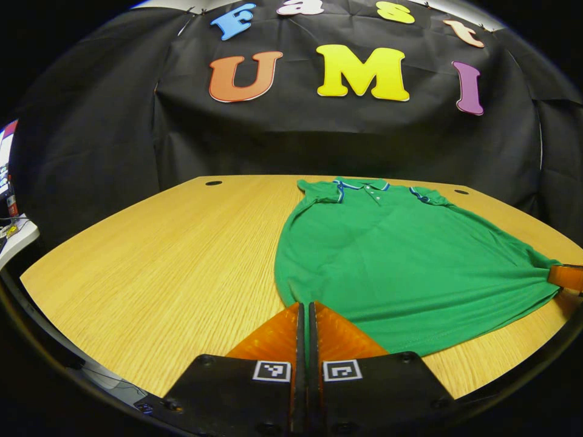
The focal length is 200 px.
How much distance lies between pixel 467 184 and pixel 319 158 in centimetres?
61.8

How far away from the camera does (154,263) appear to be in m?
0.195

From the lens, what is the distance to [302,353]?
0.247 ft

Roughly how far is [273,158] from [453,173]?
0.683 m

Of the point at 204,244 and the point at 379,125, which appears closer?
the point at 204,244

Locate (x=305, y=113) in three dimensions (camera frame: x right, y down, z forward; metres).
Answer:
(0.040, -0.395, 0.560)

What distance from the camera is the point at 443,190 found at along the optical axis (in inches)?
16.65

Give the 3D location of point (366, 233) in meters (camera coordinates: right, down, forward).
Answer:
(0.103, 0.024, 0.254)

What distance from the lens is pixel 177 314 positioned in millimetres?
138

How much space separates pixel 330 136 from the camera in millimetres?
575

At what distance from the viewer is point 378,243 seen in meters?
0.228

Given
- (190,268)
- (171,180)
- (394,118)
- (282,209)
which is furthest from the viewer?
(171,180)

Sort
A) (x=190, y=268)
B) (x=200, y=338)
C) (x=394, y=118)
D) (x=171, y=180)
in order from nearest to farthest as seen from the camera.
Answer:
(x=200, y=338)
(x=190, y=268)
(x=394, y=118)
(x=171, y=180)

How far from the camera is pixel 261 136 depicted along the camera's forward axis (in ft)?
2.004

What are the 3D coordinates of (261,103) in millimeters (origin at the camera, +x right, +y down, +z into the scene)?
(-112, -450, 559)

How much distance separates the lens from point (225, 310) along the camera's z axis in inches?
5.87

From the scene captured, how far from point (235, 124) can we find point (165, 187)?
452mm

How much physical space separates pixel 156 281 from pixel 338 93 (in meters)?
0.718

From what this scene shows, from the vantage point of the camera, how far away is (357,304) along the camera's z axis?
0.143 meters

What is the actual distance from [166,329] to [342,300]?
0.538ft

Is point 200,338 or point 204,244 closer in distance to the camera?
point 200,338

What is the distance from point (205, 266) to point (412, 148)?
0.695 m

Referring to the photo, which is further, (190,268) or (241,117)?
(241,117)
